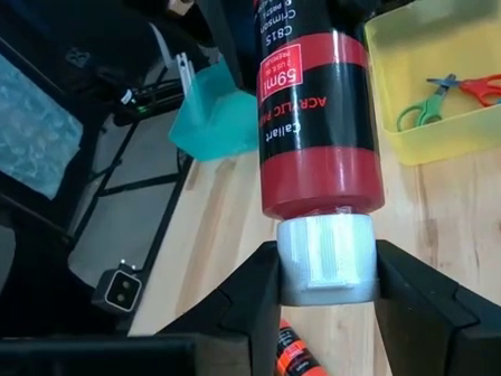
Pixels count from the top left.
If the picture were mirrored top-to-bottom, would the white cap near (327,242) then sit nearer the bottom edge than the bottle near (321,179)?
no

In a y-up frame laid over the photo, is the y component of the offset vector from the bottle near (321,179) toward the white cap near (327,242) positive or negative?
negative

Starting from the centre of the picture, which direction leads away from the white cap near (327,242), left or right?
left

